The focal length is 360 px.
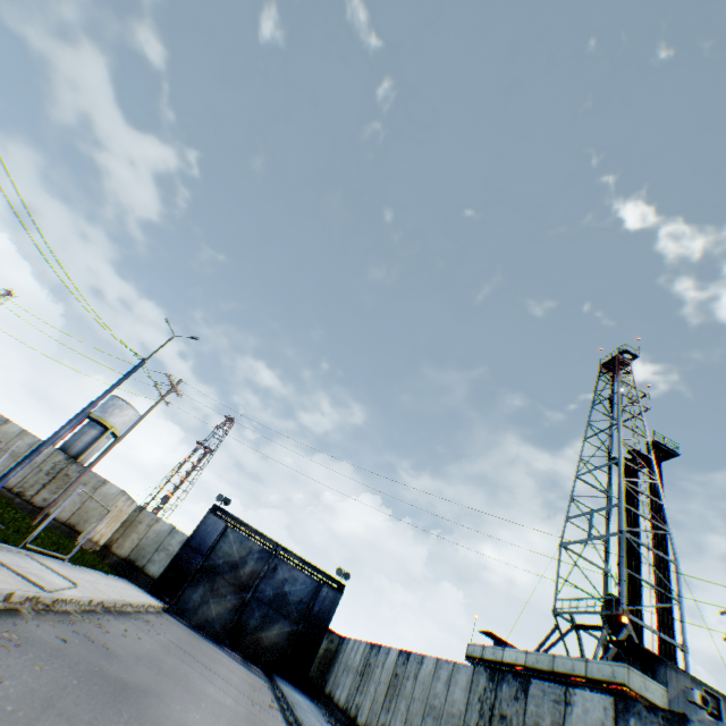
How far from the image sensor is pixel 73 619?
8.52 metres

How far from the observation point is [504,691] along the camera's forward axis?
352 inches

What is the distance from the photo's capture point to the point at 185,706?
24.6ft

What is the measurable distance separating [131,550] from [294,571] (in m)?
10.6

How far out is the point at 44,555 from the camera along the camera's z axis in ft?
45.2

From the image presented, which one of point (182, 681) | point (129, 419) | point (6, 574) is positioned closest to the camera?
point (6, 574)

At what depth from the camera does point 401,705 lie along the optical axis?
12.9 meters

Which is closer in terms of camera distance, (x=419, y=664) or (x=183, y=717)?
(x=183, y=717)

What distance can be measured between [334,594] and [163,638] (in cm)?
1454

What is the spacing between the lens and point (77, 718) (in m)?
4.61

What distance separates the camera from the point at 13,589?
7.10 meters

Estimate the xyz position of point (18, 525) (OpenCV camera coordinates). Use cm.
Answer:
(-1392, 658, 1467)

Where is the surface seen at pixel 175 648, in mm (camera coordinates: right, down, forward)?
(-6473, 9836, 12516)

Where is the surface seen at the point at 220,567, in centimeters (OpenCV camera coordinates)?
(-954, 1371, 2431)

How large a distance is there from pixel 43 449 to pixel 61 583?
21.1ft

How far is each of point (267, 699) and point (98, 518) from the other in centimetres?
1439

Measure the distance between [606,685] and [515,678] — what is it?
37.2ft

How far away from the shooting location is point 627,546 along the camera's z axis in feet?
90.6

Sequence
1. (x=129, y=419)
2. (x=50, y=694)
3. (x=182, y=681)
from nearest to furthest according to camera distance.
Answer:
(x=50, y=694)
(x=182, y=681)
(x=129, y=419)

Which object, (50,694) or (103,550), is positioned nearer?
(50,694)

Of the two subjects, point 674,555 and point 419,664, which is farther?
point 674,555

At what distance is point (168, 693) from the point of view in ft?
25.0

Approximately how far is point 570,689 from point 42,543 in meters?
18.3
